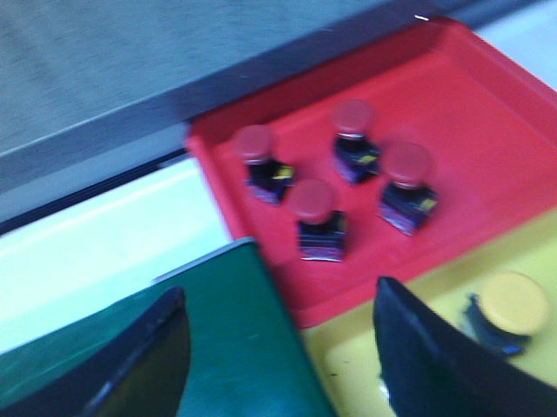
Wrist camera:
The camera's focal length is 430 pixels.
Hit the red tray near [487, 114] from its right side, as seen in the image: would it move toward the picture's middle? Yes.
When the yellow tray near [365, 366] is dragged toward the photo's centre, which side of it leads, right or left? Left.
If the yellow tray near [365, 366] were pushed sideways toward the image's nearest edge, would it go right or left? Right.
To drag the red tray near [487, 114] toward the centre of the photo, which way should it be pulled, left or right? Left.
